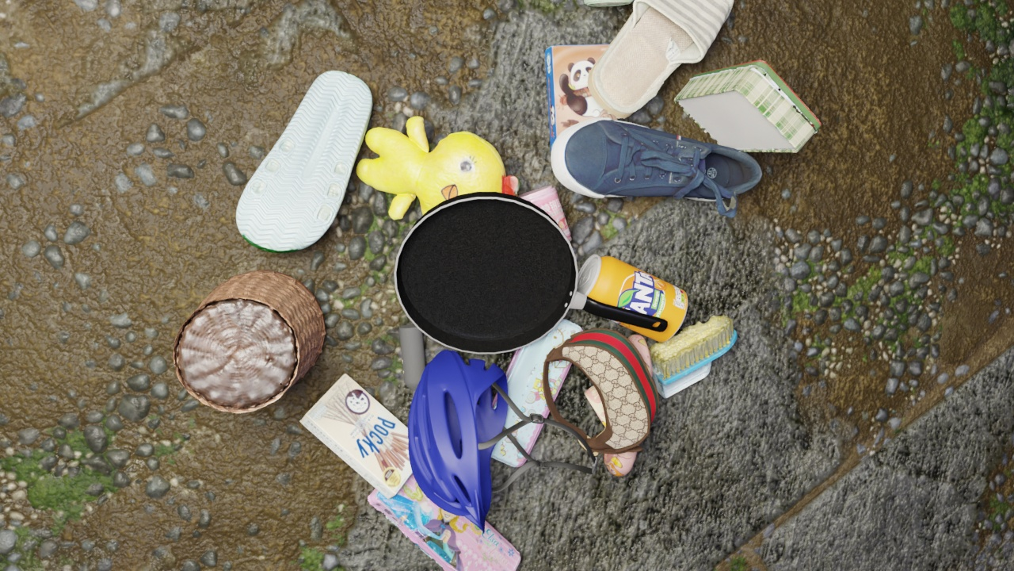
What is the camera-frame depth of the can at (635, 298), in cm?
98.5
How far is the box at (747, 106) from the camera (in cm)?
92.6
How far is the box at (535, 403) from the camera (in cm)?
98.9
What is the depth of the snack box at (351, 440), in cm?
91.9
